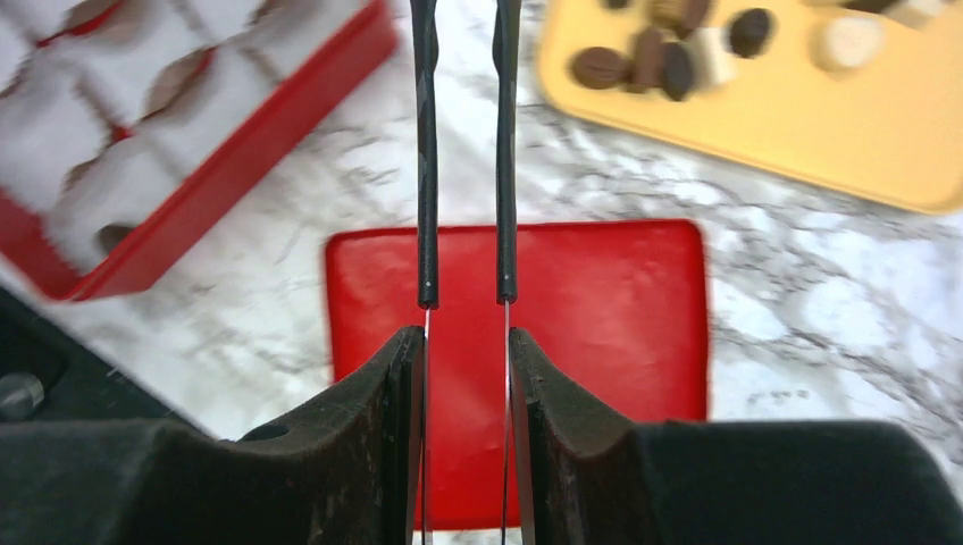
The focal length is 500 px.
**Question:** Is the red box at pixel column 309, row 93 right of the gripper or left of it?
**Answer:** left

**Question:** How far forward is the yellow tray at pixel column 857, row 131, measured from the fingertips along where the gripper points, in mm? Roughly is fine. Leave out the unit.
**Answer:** 200

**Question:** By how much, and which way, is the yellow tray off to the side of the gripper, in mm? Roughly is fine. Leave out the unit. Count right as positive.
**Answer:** +254

